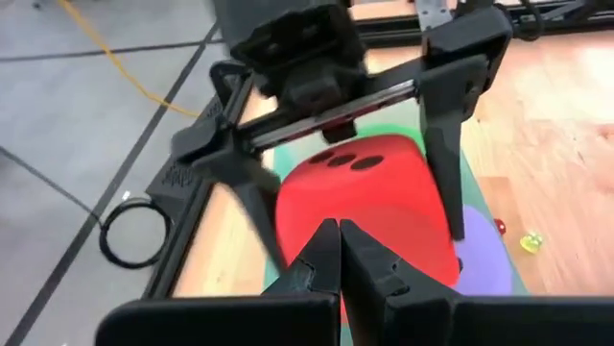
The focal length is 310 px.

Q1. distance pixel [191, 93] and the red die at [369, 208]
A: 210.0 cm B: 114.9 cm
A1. A

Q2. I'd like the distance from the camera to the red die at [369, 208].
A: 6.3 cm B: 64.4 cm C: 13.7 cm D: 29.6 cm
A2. C

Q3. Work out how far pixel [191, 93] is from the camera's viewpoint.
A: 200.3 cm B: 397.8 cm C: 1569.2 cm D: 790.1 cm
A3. A

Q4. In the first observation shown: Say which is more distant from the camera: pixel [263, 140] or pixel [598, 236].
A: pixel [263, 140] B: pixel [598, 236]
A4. B

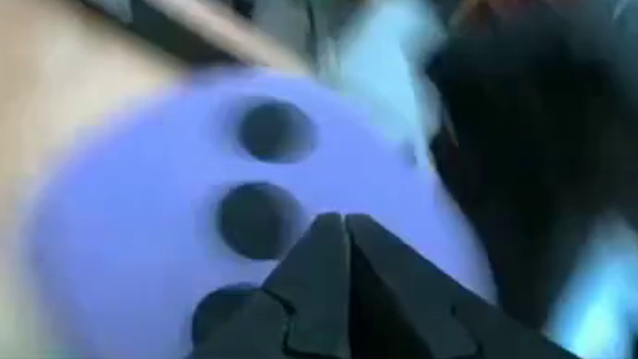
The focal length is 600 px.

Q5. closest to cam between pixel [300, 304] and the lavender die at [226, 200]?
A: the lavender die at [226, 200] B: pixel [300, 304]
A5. B

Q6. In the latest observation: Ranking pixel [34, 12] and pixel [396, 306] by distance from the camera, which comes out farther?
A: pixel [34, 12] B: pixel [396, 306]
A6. A

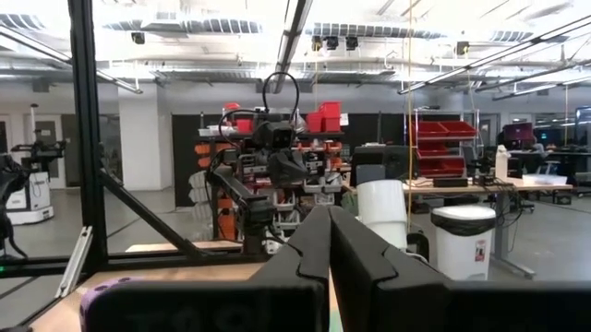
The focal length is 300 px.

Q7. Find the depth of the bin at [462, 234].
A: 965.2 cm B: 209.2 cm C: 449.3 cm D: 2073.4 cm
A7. B

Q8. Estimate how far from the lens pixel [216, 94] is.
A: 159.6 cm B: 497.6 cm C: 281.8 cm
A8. B

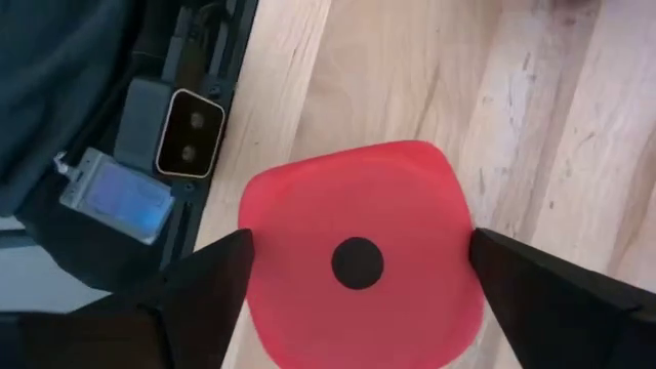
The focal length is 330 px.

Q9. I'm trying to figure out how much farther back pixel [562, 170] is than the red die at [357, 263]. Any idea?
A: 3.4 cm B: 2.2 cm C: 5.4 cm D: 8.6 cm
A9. C

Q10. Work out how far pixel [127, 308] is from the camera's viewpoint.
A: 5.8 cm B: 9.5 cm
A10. A

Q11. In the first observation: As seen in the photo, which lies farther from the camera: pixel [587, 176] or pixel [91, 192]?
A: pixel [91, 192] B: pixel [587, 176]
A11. A

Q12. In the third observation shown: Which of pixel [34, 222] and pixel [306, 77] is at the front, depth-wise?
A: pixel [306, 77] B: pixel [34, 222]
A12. B

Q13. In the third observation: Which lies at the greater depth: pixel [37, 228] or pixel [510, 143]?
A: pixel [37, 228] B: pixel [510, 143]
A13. B

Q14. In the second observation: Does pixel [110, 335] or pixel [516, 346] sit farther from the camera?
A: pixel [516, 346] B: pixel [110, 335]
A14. B

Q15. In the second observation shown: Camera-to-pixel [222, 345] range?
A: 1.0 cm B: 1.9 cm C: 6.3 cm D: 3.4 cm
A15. C

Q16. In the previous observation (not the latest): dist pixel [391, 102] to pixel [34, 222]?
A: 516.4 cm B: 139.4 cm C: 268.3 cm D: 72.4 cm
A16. A

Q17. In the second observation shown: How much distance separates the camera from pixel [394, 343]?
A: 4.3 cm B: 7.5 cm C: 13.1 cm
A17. B

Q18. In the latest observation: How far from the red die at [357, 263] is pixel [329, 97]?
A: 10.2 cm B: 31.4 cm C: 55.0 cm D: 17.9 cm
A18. A

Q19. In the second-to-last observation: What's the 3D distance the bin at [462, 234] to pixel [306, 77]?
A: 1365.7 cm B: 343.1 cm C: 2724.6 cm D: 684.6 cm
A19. B

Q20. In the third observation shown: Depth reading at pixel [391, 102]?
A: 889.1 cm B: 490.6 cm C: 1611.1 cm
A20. B

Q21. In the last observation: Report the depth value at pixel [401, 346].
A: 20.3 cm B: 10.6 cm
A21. B

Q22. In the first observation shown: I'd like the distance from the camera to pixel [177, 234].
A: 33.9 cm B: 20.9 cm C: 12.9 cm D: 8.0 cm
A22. A

